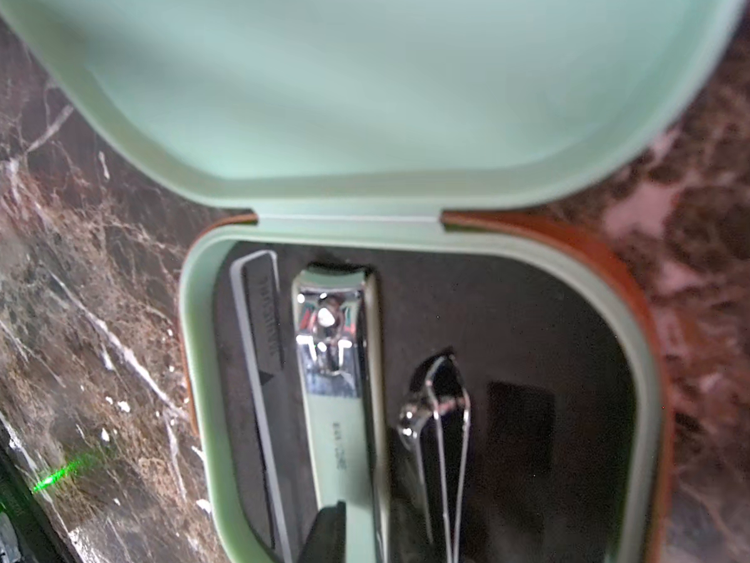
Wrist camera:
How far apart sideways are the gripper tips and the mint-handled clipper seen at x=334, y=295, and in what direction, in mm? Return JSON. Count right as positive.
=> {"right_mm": -6}
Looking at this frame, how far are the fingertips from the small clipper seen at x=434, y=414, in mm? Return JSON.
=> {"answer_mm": 31}
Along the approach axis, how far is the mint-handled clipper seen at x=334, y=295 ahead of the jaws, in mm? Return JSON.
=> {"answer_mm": 16}
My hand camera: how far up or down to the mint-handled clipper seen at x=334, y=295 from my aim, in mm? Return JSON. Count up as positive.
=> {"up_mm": 47}
